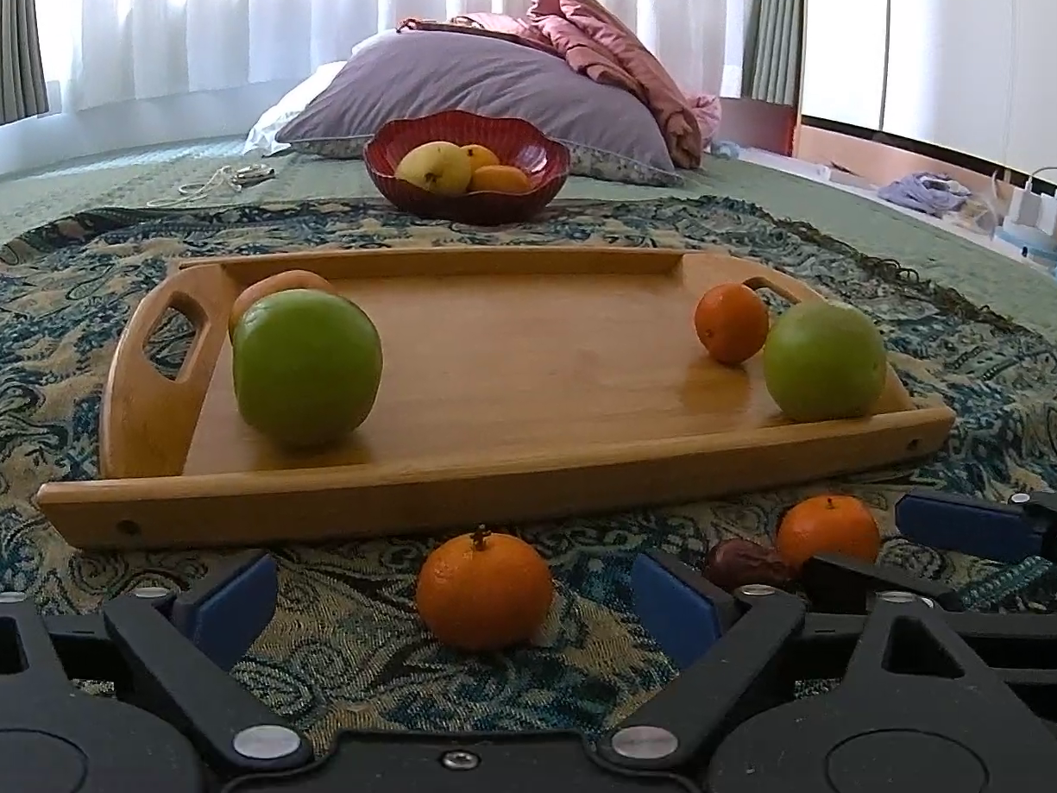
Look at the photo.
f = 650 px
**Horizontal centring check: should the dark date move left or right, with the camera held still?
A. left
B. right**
A

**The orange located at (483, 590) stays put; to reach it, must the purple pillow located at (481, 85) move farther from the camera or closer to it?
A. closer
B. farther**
A

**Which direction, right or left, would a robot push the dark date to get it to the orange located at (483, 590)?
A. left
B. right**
A

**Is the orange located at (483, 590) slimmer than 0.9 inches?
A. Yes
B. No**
B

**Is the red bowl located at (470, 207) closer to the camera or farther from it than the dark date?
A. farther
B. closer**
A

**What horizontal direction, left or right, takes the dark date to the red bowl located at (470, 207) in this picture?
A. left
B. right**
A

